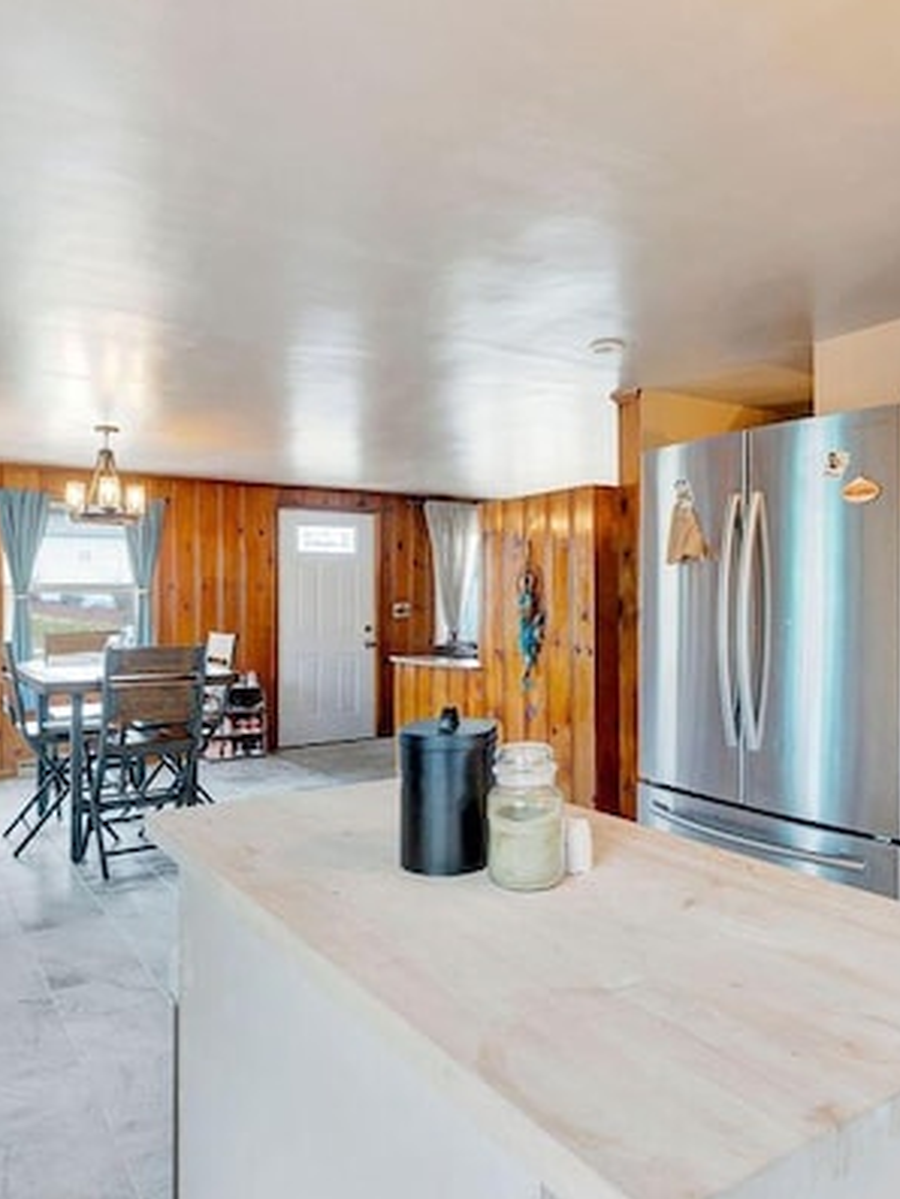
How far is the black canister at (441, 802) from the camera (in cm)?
137.6
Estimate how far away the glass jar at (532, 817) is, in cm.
132.0
